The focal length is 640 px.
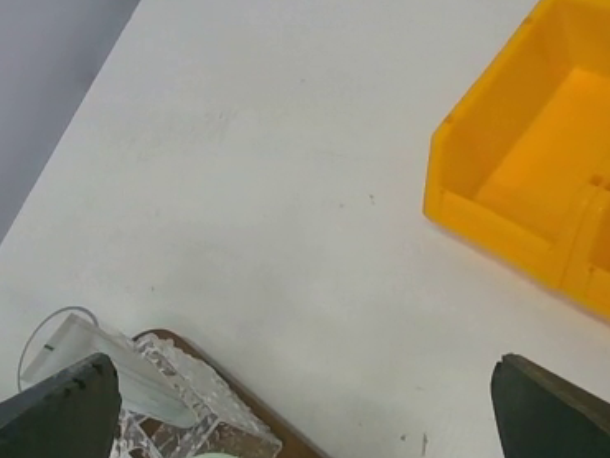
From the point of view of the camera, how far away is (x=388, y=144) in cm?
57.0

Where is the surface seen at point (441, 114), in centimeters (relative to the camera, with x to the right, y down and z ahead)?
(11.6, -9.7, 55.7)

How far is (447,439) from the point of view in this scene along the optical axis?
0.421 meters

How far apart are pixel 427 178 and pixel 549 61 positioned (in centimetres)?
12.7

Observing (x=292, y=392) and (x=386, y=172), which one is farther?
(x=386, y=172)

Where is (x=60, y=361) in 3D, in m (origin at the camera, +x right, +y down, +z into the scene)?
(-0.144, 0.078, 0.373)

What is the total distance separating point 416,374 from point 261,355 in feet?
0.454

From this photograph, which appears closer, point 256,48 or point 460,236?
point 460,236

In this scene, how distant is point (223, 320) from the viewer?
56.7cm

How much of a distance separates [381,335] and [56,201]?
0.482 m

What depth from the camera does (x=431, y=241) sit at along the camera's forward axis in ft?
1.644

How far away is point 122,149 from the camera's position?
76.7 cm

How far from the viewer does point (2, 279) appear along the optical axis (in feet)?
2.517

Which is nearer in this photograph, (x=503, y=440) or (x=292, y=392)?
(x=503, y=440)

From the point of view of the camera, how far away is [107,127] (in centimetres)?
80.4

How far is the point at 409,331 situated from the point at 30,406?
1.284ft

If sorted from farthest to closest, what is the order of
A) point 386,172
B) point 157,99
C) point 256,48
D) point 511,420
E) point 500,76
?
point 157,99 > point 256,48 > point 386,172 > point 500,76 > point 511,420

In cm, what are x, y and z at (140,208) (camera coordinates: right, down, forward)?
(-17.7, -2.1, 69.8)

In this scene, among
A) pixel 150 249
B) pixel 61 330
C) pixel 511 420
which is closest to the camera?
pixel 511 420

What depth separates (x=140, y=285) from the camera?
64.1 centimetres

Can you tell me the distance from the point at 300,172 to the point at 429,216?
166 millimetres

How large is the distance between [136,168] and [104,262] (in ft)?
0.384

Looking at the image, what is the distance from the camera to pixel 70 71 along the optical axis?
934 mm
